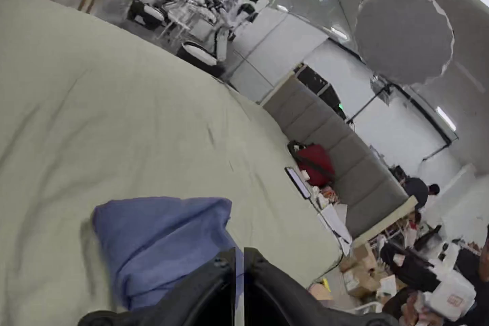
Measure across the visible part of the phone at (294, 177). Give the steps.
Real span ≈ 16.5 cm
Edges: (287, 167), (309, 198)
Apparent span = √((309 - 287)² + (198 - 167)²) = 38 px
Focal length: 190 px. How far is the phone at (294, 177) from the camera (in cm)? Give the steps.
Depth = focal length · real span / apparent span = 190 · 16.5 / 38 = 82.5 cm
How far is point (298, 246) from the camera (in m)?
0.47
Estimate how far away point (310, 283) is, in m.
0.39
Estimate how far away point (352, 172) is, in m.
0.91
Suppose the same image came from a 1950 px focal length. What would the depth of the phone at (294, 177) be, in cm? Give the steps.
Depth = focal length · real span / apparent span = 1950 · 16.5 / 38 = 846.7 cm
